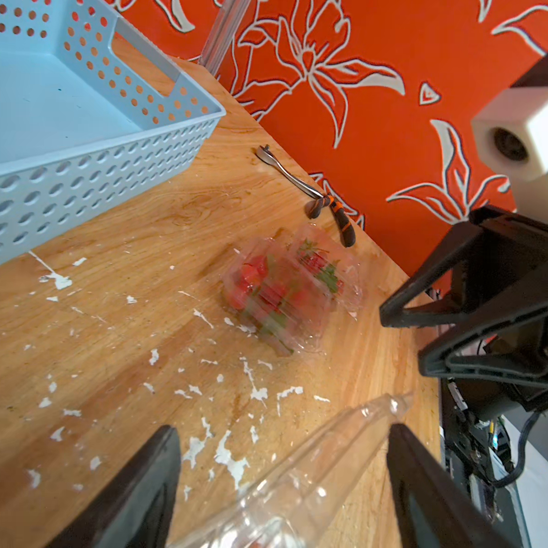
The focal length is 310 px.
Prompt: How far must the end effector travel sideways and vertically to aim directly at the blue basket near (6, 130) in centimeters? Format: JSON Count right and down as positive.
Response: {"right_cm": -22.1, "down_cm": -6.7}

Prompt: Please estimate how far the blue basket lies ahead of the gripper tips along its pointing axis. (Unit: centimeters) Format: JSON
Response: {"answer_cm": 20.1}

